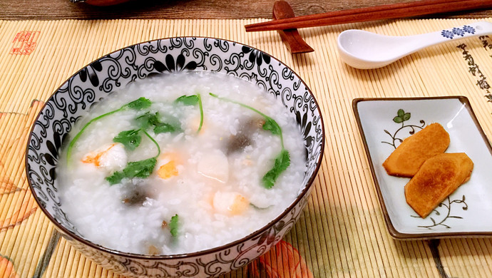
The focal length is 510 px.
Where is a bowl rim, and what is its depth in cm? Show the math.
Location: (191, 254)
Endpoints: (31, 189), (324, 153)
Size in the image = √((324 - 31)² + (189 - 153)²) = 295 px
True size ≈ 13.9 cm
Depth = focal length × true size / size in the image = 510 × 13.9 / 295 = 24.0 cm
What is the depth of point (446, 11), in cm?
46.3
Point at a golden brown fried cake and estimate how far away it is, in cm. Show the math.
Location: (437, 181)
Endpoints: (409, 204), (467, 155)
Size in the image = √((467 - 409)² + (204 - 155)²) = 76 px
True size ≈ 4.9 cm
Depth = focal length × true size / size in the image = 510 × 4.9 / 76 = 32.9 cm
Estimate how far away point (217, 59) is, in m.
0.349
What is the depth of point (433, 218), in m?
0.318
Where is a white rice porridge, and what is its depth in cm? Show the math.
Location: (181, 166)
Endpoints: (61, 194), (301, 138)
Size in the image = √((301 - 61)² + (194 - 138)²) = 246 px
True size ≈ 14.3 cm
Depth = focal length × true size / size in the image = 510 × 14.3 / 246 = 29.6 cm
